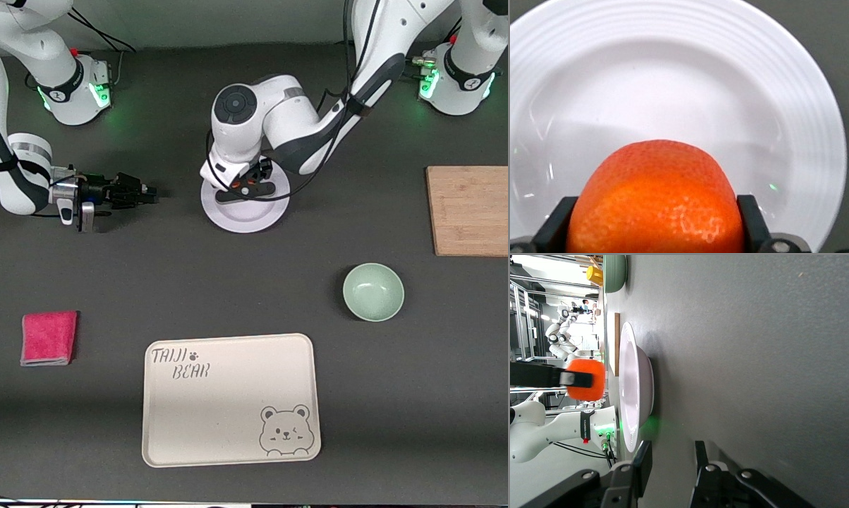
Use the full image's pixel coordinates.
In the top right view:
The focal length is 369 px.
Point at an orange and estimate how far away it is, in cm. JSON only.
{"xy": [657, 223], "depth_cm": 12.1}
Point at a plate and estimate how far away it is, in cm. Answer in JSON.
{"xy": [652, 66], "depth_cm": 20.9}
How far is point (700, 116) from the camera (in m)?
0.222
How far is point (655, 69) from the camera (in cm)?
21.1
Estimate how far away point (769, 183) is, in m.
0.222
